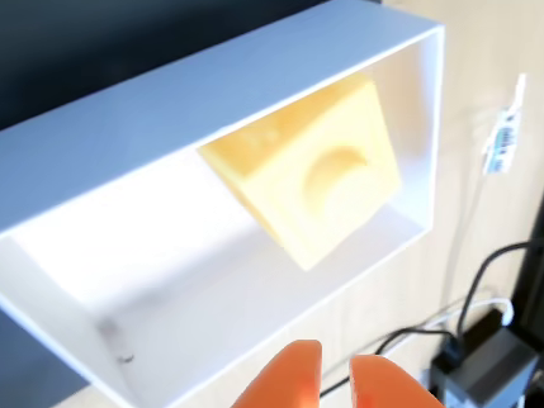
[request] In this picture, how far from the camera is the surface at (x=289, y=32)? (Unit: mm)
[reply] 179 millimeters
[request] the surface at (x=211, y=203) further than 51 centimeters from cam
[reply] nope
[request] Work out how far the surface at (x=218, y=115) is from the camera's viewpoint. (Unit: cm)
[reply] 13.9 centimeters
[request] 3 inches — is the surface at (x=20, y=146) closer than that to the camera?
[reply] nope
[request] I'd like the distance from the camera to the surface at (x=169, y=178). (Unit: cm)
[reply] 19.9 centimeters
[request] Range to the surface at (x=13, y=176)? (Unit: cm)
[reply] 13.6 centimeters
